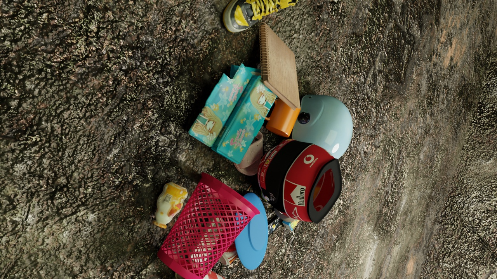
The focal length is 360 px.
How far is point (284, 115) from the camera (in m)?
1.05
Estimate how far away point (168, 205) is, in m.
0.84
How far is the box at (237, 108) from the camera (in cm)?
90.9
